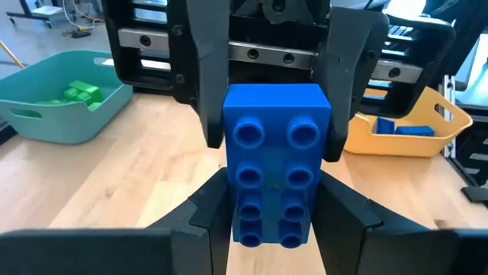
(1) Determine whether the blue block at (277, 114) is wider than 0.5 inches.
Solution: yes
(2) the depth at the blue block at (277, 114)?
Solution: About 7.2 centimeters from the camera.
